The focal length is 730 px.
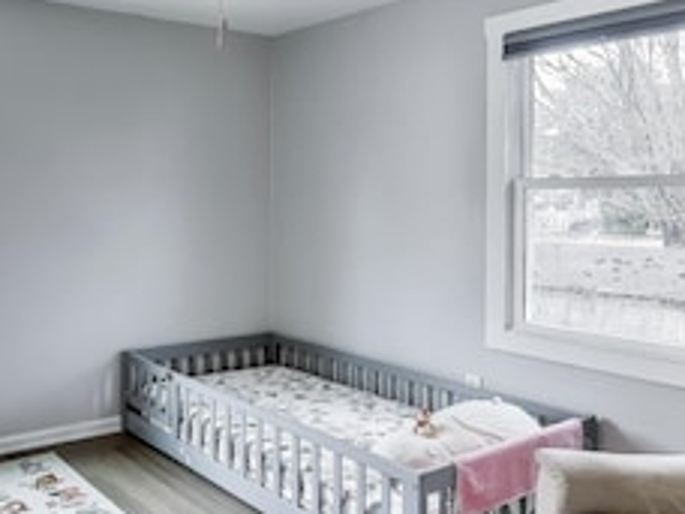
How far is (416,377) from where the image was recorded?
3.97m

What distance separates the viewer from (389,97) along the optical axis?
4.16 metres

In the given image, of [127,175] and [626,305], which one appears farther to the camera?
[127,175]

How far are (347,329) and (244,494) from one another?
142cm

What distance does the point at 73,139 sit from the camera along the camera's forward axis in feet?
12.6

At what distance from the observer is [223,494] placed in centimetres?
335

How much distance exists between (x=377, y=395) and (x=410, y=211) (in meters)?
1.03

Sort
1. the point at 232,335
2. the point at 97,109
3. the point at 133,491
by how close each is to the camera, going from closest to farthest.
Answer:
1. the point at 133,491
2. the point at 97,109
3. the point at 232,335

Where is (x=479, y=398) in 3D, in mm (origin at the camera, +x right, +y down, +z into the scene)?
(592, 678, 3700)

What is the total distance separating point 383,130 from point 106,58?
1.62m

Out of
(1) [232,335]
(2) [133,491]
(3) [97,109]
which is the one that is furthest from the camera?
(1) [232,335]

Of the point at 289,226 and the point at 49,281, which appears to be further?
the point at 289,226

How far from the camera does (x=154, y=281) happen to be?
427 cm

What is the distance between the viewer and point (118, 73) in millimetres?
4026

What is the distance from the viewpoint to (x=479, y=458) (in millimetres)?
2695

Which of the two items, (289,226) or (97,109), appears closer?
(97,109)

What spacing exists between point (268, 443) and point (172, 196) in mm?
1811

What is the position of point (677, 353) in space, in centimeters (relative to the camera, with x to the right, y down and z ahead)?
(124, 38, 318)

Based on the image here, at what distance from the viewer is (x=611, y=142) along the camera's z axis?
3.42m

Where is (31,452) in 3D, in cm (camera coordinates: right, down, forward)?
(-170, 106, 365)

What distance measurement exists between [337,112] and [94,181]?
1.51 metres

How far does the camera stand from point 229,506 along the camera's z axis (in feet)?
10.6

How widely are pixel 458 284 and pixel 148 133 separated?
1.95 m
